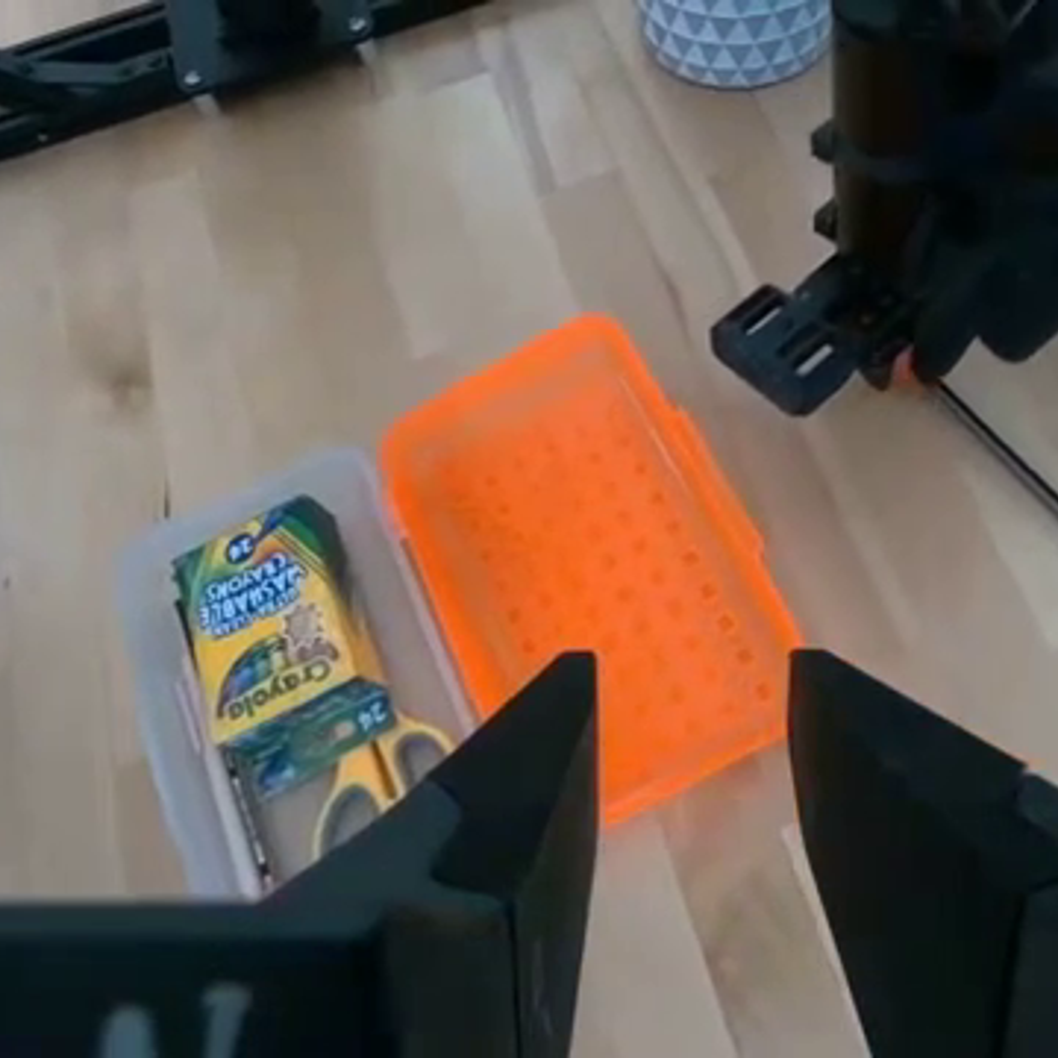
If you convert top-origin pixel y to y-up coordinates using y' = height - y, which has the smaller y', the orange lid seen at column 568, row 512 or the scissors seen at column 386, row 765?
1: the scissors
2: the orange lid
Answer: 1: the scissors
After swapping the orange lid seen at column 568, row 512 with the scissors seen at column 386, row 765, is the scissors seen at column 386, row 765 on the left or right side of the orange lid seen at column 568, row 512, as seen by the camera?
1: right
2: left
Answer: 1: right
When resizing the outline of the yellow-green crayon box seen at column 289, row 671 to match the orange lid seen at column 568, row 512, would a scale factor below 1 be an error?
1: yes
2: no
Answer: 1: yes
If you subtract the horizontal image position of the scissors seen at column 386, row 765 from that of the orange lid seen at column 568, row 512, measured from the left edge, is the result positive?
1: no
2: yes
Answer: 2: yes
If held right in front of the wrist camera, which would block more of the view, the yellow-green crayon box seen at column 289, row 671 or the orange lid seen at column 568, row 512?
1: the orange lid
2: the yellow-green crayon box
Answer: 1: the orange lid
